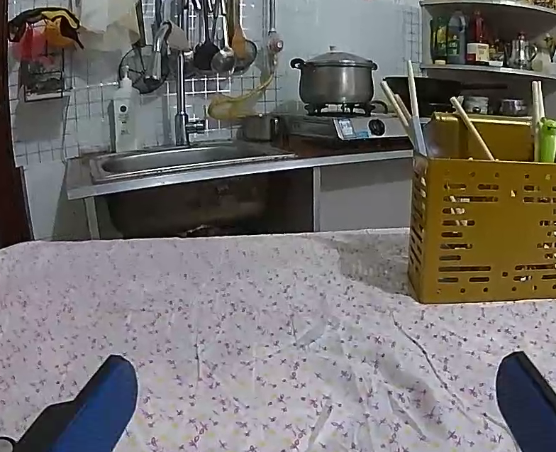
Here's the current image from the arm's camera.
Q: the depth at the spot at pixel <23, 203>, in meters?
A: 1.333
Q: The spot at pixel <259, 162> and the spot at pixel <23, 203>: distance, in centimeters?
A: 88.5
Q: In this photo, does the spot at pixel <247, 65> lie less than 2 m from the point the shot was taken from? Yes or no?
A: Yes.
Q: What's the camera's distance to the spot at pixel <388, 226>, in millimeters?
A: 1376
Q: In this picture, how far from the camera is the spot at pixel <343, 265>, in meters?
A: 0.455
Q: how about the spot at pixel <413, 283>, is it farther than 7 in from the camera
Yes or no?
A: Yes.
